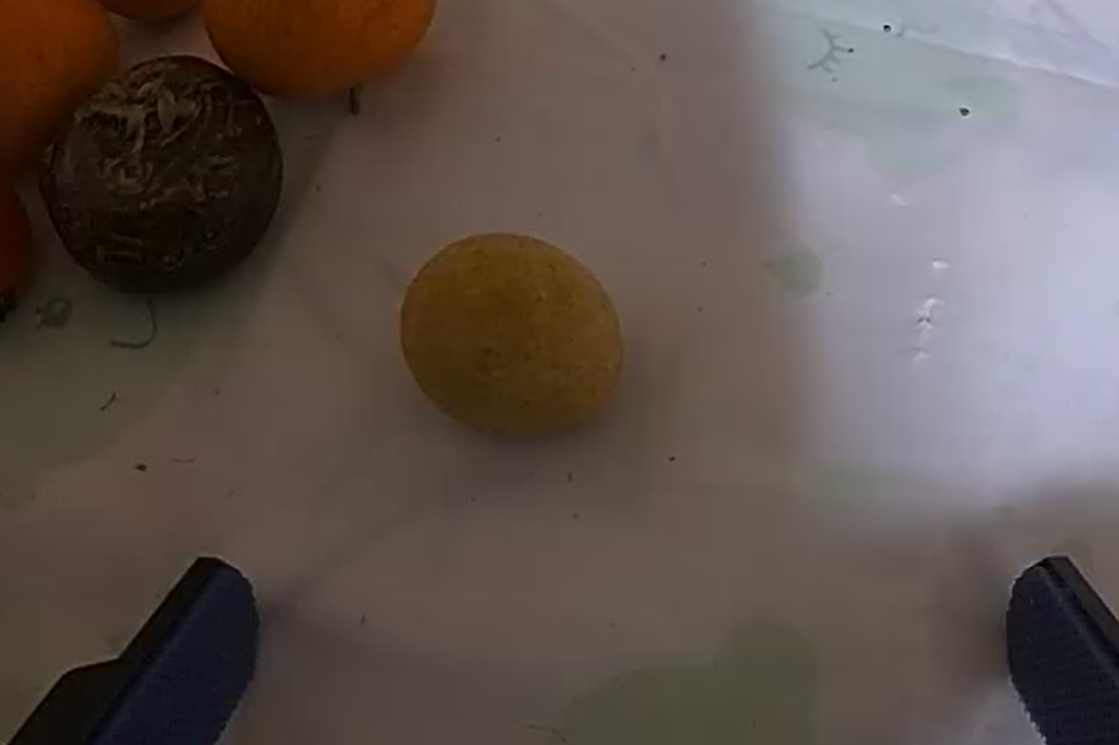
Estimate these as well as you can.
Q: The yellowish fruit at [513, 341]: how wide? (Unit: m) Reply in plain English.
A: The estimated width of the yellowish fruit at [513, 341] is 0.028 m.
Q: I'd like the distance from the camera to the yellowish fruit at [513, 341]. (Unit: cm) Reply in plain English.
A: The yellowish fruit at [513, 341] has a depth from the camera of 11.0 cm.
